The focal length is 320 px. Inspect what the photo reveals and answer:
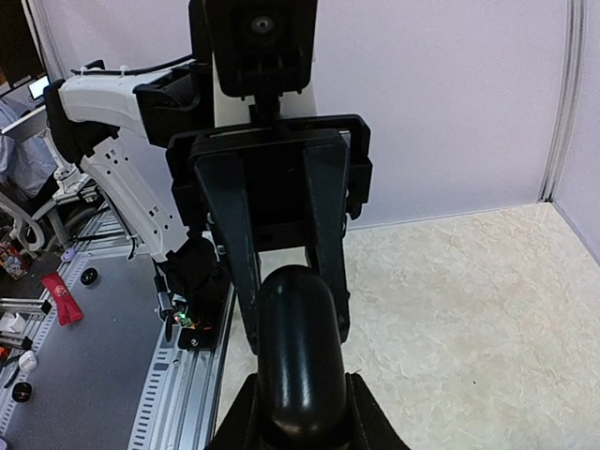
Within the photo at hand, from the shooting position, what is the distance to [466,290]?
475mm

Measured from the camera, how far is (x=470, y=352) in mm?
391

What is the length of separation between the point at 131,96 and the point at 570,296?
68.0cm

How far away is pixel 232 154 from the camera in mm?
133

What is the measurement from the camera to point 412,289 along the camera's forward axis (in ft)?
1.653

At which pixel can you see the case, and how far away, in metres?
[298, 356], 0.075 metres

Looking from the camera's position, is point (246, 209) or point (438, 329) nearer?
point (246, 209)

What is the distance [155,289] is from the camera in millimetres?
609

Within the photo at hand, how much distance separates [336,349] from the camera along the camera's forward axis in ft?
0.262

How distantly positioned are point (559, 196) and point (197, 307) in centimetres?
81.4

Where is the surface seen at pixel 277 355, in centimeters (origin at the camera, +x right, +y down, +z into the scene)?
(-0.6, 3.4, 7.7)

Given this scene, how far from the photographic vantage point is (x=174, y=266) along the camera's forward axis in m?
0.446

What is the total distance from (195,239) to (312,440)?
0.447 m

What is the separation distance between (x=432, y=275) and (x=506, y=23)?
18.81 inches

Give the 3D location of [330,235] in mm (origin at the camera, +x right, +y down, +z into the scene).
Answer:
(11, 5, 120)

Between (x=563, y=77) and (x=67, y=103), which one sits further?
(x=563, y=77)

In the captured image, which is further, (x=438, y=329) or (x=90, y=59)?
(x=90, y=59)

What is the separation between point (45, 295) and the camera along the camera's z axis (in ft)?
2.127
